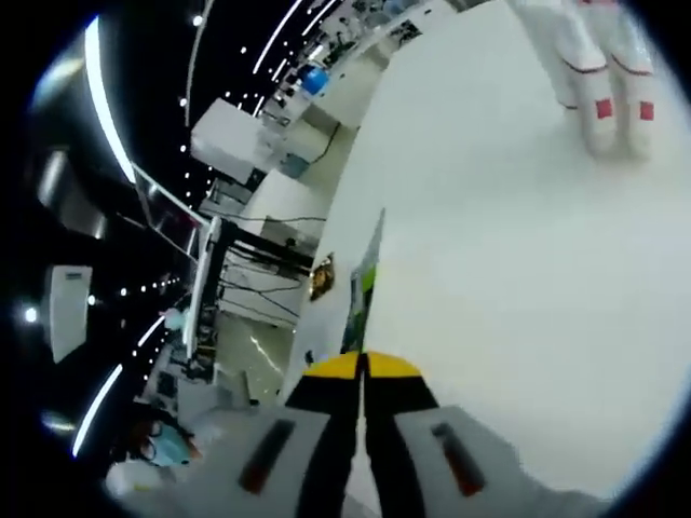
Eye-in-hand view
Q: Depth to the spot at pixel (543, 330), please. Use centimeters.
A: 10 centimetres
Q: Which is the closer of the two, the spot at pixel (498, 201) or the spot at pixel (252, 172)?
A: the spot at pixel (498, 201)
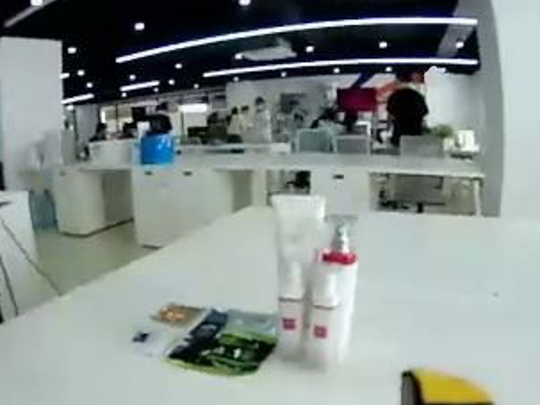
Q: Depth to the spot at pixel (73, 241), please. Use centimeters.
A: 344 centimetres
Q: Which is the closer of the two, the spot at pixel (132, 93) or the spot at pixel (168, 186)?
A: the spot at pixel (168, 186)
